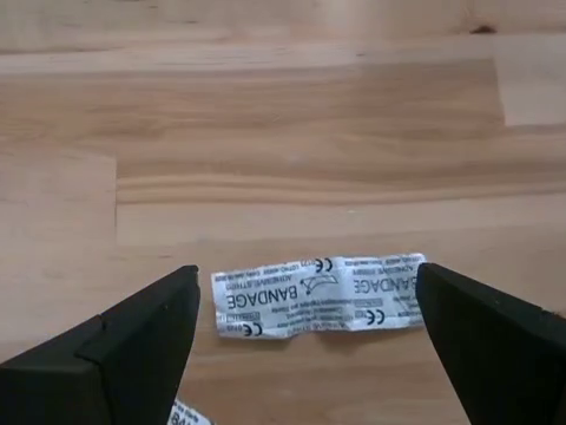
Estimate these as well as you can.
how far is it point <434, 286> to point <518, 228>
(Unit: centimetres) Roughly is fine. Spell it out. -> nine centimetres
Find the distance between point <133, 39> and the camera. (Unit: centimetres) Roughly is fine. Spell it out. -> seventeen centimetres
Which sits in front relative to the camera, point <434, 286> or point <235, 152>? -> point <434, 286>
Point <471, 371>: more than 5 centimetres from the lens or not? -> yes
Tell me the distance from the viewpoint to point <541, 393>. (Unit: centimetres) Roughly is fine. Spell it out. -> six centimetres
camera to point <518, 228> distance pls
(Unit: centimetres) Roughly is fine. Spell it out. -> sixteen centimetres
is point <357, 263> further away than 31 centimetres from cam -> no
